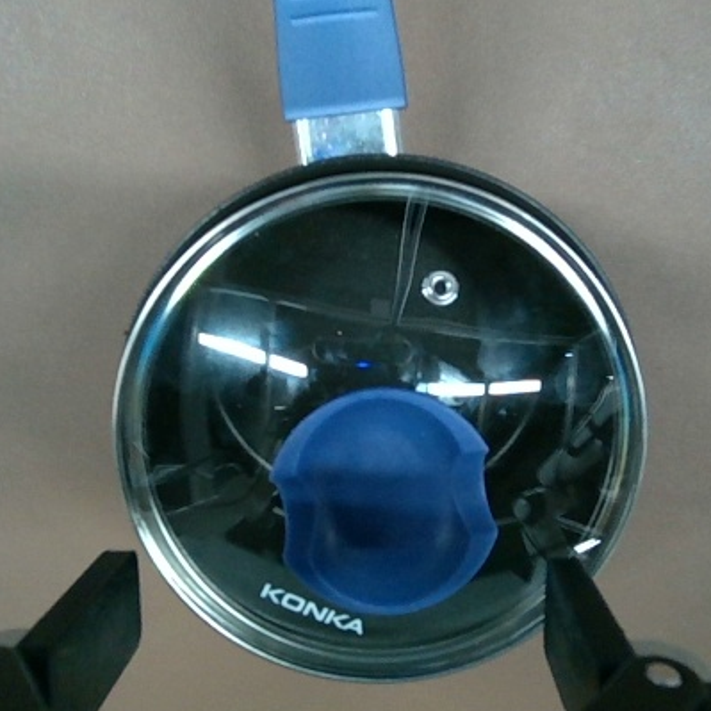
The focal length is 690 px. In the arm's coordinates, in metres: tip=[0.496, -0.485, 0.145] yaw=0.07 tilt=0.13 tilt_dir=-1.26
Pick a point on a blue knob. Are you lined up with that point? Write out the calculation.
Blue knob: pixel (385, 498)
Where the gripper would land: (345, 559)
Offset right in the picture: about 0.011 m
Offset up in the picture: about 0.016 m
Picture right, in the arm's axes = (cos(yaw), sin(yaw)) = (cos(0.07), sin(0.07)) = (0.998, 0.070)
Picture up, in the arm's axes = (-sin(yaw), cos(yaw)) = (-0.070, 0.998)
Move = offset right * picture right + offset up * picture up = 0.011 * (0.998, 0.070) + 0.016 * (-0.070, 0.998) = (0.010, 0.017) m
Target = tip + move = (0.496, -0.485) + (0.010, 0.017) = (0.506, -0.468) m
Length of the move = sqrt(0.010^2 + 0.017^2) = 0.01972 m
Lined up (within 0.02 m)? 0.01972 < 0.02, so yes
